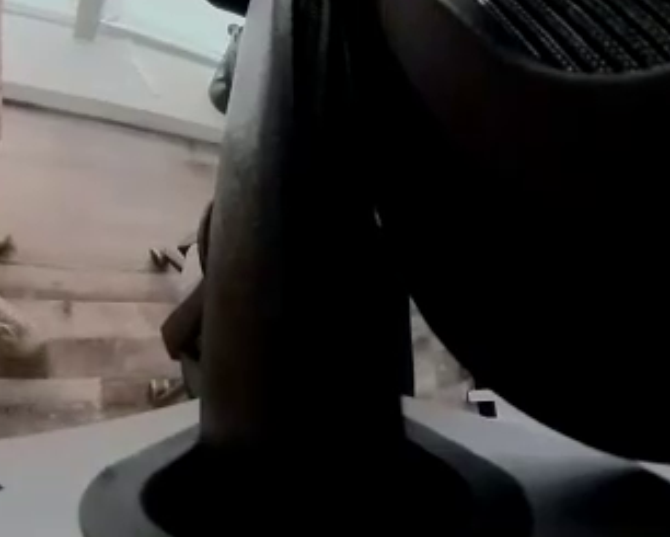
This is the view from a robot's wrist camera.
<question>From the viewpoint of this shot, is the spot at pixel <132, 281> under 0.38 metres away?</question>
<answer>no</answer>
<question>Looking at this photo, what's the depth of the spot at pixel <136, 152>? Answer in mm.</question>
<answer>Its depth is about 972 millimetres.</answer>
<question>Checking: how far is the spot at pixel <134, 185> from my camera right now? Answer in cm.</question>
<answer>Maybe 94.5 centimetres.</answer>
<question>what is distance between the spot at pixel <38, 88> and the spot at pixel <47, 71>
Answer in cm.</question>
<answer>roughly 8.4 centimetres</answer>
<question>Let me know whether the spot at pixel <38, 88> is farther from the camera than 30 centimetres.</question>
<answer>yes</answer>
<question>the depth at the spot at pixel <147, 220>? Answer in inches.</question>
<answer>Maybe 37.6 inches.</answer>
